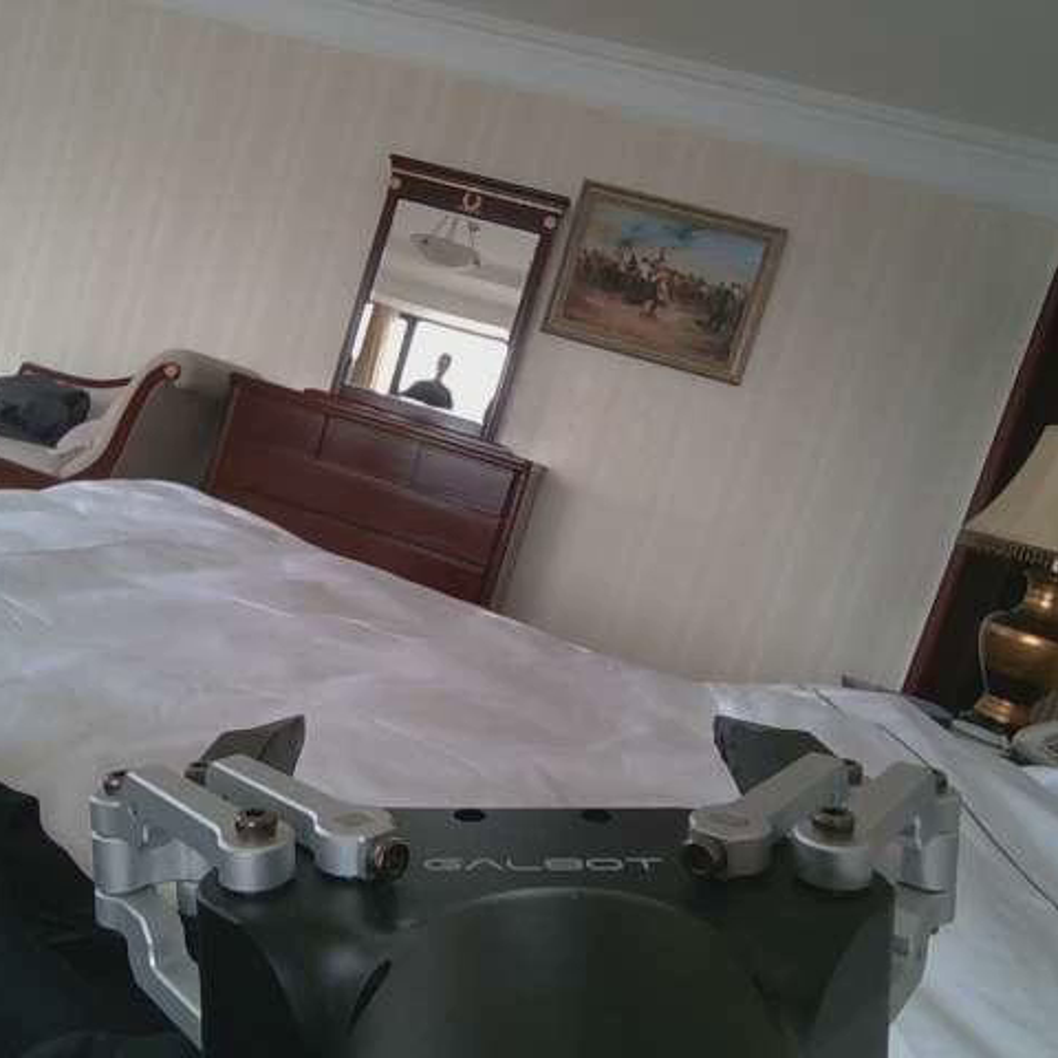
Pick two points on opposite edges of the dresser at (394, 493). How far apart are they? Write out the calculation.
Physical size ≈ 116.4 cm
Endpoints: (221, 438), (521, 535)
Size in the image = √((521 − 221)² + (535 − 438)²) = 315 px
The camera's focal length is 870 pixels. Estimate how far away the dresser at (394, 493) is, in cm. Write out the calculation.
Depth = focal length × physical size / size in the image = 870 × 116.4 / 315 = 321.5 cm
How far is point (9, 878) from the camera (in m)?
0.445
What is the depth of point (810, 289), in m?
3.264
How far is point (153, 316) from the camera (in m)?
3.735
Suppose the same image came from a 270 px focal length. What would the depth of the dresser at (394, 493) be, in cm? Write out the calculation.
Depth = focal length × physical size / size in the image = 270 × 116.4 / 315 = 99.8 cm
